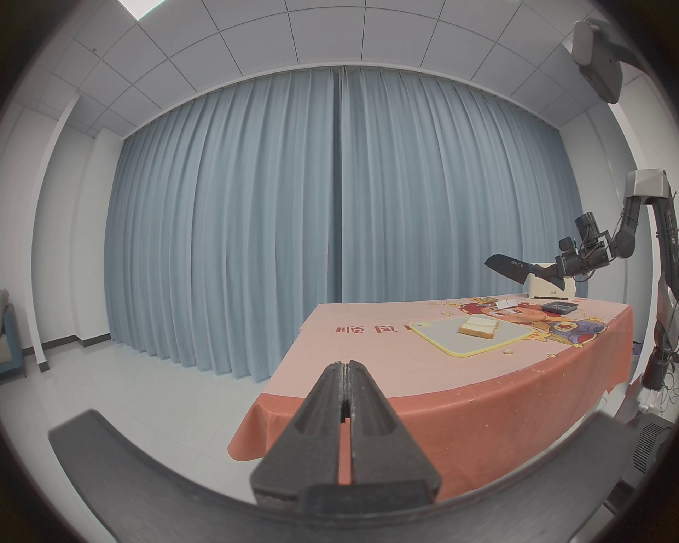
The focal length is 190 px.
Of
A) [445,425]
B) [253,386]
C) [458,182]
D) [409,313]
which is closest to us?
[445,425]

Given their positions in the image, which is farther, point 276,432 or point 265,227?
point 265,227

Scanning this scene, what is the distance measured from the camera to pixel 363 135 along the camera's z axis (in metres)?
1.236

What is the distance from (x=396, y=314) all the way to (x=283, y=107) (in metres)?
1.752

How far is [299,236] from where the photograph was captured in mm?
1203

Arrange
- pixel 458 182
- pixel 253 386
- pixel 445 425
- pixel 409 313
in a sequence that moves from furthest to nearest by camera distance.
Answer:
1. pixel 458 182
2. pixel 253 386
3. pixel 409 313
4. pixel 445 425

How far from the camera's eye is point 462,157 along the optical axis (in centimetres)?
123.8

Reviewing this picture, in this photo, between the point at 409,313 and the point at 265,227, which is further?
the point at 265,227

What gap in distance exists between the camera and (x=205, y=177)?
122.9cm

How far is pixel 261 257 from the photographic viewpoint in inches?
49.88

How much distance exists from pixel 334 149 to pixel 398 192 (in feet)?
1.876

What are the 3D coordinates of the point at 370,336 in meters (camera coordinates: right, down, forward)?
(0.066, 0.144, 0.379)

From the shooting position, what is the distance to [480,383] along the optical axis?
176 millimetres

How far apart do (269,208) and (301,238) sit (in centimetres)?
33.3

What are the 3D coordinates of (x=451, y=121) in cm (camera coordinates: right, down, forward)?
(101.7, -134.3, 124.9)

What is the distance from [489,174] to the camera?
122.5cm

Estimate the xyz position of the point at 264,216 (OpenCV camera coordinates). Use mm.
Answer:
(-537, -380, 1257)

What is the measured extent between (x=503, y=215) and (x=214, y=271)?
2.374 m

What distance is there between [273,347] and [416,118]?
215.9 cm

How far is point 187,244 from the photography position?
121.2 cm

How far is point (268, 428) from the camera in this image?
0.153 m

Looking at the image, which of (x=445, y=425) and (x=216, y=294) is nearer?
(x=445, y=425)

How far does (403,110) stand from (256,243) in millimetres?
1649
